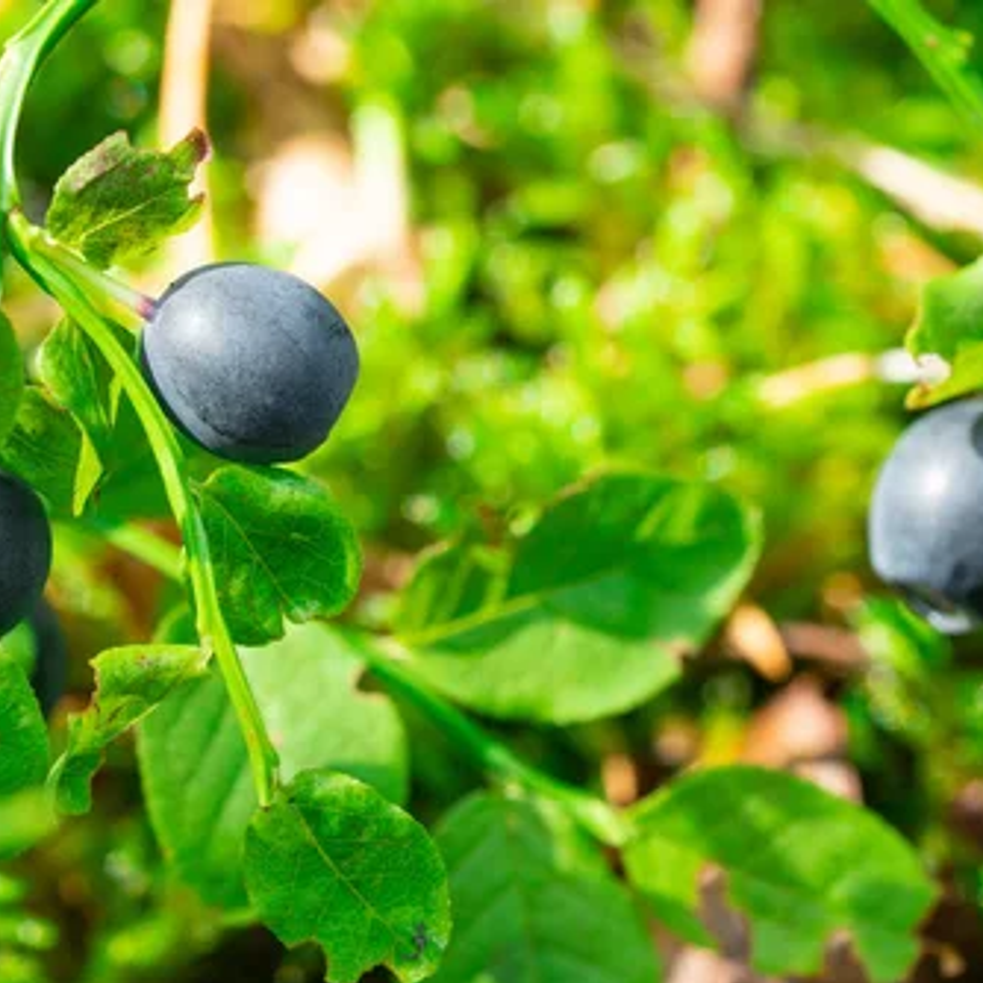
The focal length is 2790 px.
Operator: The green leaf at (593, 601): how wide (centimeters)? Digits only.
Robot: 0.9
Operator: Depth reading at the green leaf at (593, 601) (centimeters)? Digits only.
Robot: 11.3
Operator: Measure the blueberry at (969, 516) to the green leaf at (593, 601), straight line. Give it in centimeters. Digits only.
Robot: 1.6
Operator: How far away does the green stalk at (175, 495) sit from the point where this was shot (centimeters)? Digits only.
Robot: 8.6
